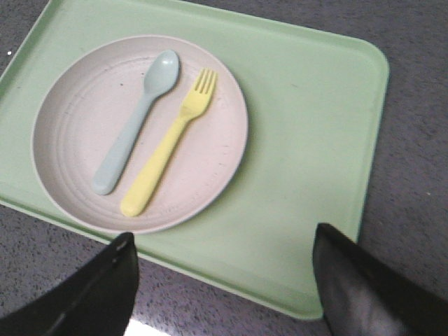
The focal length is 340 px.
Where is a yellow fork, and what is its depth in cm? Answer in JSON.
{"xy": [170, 150], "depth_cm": 31.9}
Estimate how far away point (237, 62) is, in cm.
36.4
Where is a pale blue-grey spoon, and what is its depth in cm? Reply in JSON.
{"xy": [135, 131], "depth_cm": 32.9}
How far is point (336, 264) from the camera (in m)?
0.095
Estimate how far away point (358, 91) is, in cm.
34.1
